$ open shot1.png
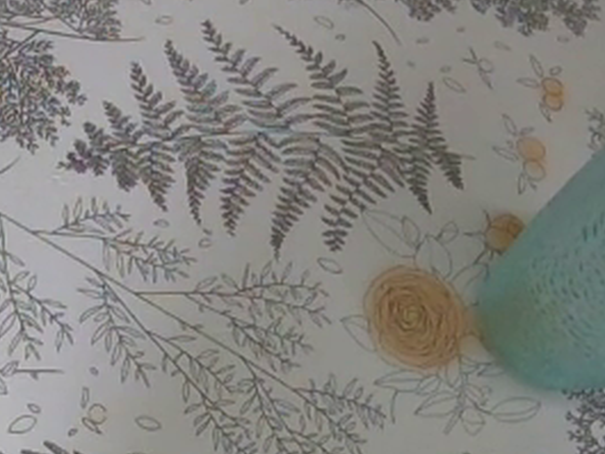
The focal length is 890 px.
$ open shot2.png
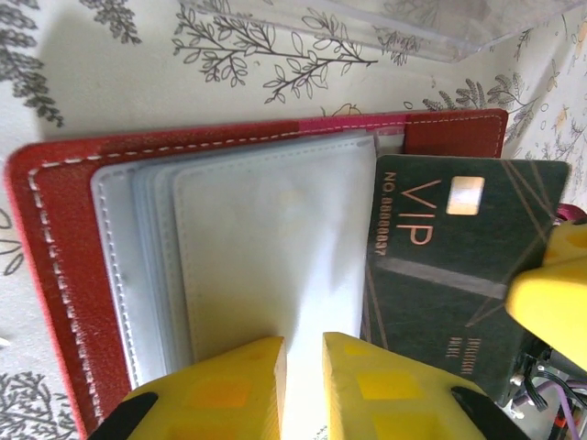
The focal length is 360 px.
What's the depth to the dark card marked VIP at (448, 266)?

Approximately 10.9 cm.

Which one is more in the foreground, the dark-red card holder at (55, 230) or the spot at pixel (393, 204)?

The dark-red card holder at (55, 230).

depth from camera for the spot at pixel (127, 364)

Approximately 7.2 cm.

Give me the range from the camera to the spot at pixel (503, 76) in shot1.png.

Approximately 39.8 cm.

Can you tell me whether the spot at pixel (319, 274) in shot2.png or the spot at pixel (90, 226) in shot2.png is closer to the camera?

The spot at pixel (90, 226) in shot2.png.

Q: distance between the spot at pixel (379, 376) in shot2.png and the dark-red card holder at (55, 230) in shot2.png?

Approximately 6.4 cm.

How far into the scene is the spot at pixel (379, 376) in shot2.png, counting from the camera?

Approximately 6.9 cm.

